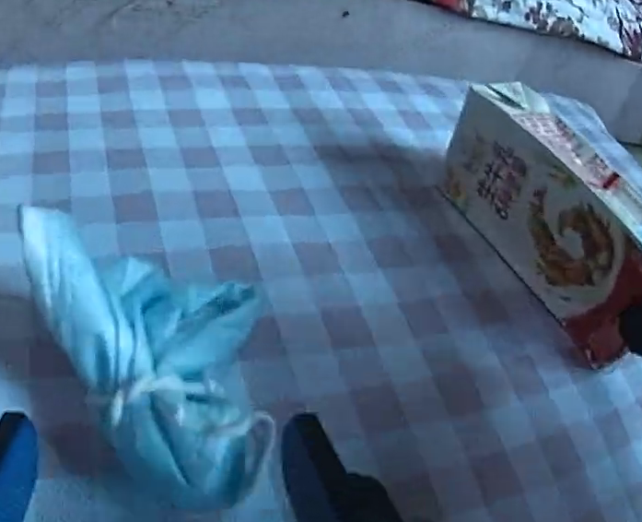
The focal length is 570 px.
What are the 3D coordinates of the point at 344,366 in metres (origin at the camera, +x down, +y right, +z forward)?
(0.030, 0.008, 0.164)

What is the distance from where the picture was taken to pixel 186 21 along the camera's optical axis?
1.013 ft

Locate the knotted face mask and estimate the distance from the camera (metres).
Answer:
(161, 354), 0.120 metres

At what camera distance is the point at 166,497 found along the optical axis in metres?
0.108

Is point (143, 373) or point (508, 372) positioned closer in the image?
point (143, 373)

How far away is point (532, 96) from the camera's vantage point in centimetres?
22.1

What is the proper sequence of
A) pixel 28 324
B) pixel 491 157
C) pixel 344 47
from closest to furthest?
pixel 28 324 → pixel 491 157 → pixel 344 47

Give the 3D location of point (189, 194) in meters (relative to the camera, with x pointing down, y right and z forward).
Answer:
(-0.024, -0.047, 0.198)

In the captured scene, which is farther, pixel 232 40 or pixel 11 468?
pixel 232 40

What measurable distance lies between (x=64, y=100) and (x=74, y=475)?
0.170 meters

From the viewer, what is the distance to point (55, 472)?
117 mm

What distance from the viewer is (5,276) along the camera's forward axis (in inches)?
5.97

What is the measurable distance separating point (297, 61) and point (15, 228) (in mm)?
237

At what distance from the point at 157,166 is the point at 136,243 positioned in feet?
0.137

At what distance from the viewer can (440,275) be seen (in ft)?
0.668

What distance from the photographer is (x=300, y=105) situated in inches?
10.36

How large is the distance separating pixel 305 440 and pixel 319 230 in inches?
4.17

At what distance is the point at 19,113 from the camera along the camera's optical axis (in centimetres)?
20.8
